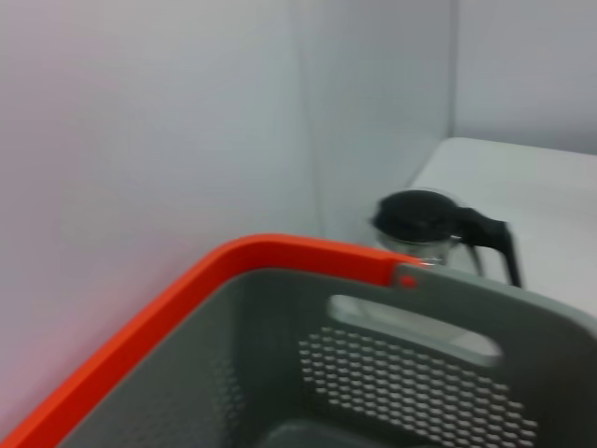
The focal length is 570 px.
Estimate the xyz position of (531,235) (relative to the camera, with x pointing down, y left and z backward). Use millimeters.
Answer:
(9, -265, -635)

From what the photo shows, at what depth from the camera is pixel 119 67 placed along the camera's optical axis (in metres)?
0.304

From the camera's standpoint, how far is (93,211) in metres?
0.312

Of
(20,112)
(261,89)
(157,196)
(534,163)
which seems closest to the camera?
(20,112)

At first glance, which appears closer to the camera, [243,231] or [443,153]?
[243,231]

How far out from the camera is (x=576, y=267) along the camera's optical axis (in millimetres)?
588

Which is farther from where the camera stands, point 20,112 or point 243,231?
point 243,231

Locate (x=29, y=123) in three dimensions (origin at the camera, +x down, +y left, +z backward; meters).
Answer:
(-0.049, 0.123, -0.269)

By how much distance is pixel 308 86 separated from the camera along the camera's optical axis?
0.473m

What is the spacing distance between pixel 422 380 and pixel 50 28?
0.309 m

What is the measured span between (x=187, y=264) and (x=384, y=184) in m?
0.348

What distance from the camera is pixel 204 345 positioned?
37.3cm

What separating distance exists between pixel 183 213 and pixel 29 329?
11.8 centimetres

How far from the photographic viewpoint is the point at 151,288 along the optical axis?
364 millimetres

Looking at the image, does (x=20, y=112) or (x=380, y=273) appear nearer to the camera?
(x=20, y=112)

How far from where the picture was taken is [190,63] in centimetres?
34.8

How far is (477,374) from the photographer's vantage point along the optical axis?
1.200 feet

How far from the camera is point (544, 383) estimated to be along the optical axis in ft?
1.114

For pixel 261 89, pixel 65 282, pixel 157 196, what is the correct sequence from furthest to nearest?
pixel 261 89 > pixel 157 196 > pixel 65 282

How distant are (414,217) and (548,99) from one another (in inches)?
15.83

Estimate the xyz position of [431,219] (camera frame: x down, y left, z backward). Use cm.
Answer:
(-0.7, -12.2, -50.0)

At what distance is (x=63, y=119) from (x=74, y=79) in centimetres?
2.0

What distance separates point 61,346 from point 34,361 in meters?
0.016
